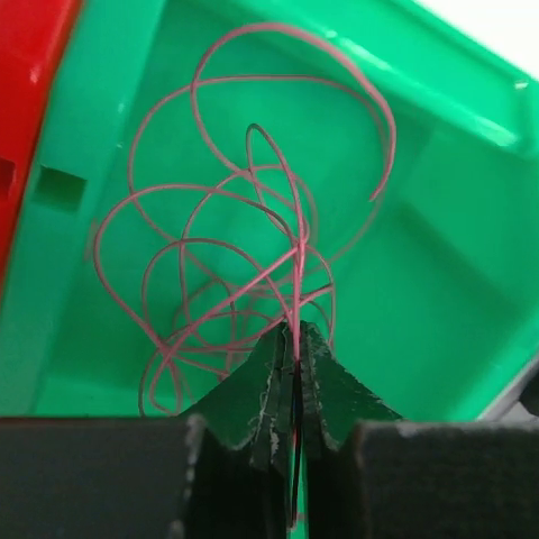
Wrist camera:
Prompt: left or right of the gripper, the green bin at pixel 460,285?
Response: The green bin at pixel 460,285? right.

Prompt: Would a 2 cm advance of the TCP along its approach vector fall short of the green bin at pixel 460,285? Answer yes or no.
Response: No.

